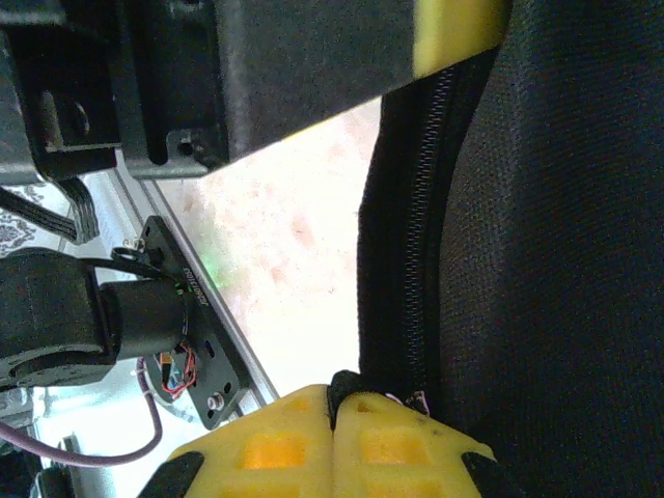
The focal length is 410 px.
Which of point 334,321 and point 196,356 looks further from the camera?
point 196,356

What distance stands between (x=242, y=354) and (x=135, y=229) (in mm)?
216

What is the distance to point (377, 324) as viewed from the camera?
11.7cm

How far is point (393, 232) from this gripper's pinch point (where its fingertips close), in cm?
5.1

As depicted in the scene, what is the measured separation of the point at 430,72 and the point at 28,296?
27.4 cm

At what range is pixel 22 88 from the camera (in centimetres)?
6.0

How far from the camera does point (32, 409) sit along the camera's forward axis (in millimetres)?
675

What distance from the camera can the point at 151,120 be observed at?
79mm

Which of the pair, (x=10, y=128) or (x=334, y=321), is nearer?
(x=10, y=128)

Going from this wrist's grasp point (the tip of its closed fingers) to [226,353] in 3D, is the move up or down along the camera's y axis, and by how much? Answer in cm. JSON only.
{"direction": "down", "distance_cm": 4.1}

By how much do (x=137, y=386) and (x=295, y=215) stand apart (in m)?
0.30

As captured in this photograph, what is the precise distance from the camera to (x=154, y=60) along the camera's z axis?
0.253 feet

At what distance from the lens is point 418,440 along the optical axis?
6.9 cm

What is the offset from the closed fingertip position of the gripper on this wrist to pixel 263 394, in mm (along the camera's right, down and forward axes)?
(-51, 67, 201)

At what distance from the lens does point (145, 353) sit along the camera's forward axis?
322mm

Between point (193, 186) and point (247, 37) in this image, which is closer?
point (247, 37)

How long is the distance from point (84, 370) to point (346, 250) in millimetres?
196

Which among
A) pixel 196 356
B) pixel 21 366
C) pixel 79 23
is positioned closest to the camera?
pixel 79 23

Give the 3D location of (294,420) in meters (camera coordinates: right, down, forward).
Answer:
(-0.007, 0.031, 0.074)

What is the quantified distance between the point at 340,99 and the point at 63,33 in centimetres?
4.4

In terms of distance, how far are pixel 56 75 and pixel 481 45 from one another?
0.08 m

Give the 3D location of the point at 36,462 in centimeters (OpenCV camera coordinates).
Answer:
(-49.3, 34.9, 67.5)

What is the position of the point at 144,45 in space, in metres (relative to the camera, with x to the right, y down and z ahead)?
(-0.035, -0.039, 0.075)

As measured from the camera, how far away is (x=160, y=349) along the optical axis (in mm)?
330

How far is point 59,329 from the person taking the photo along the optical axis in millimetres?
249

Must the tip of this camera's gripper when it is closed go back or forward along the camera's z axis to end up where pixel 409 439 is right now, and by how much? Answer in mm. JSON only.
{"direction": "back", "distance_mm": 23}

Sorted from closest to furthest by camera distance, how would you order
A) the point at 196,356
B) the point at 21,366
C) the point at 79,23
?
1. the point at 79,23
2. the point at 21,366
3. the point at 196,356
